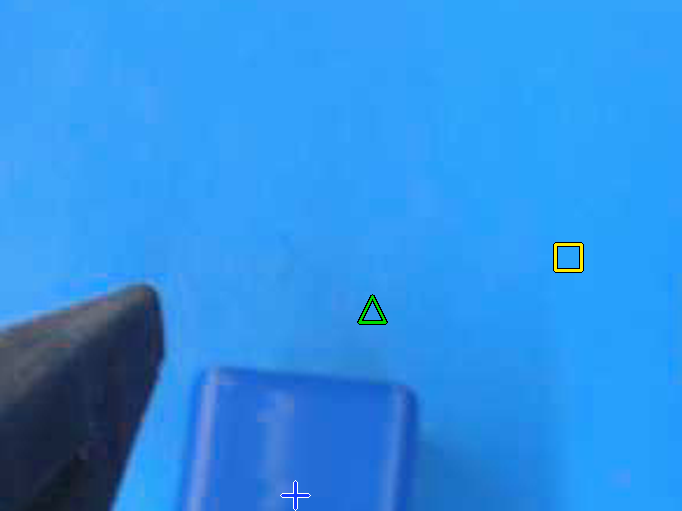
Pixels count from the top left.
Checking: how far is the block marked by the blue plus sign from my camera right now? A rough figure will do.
~26 centimetres.
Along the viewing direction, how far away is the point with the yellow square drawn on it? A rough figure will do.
~31 centimetres.
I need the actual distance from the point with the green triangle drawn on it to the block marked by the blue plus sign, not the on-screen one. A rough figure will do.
~6 centimetres.
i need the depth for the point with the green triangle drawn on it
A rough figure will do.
~31 centimetres.
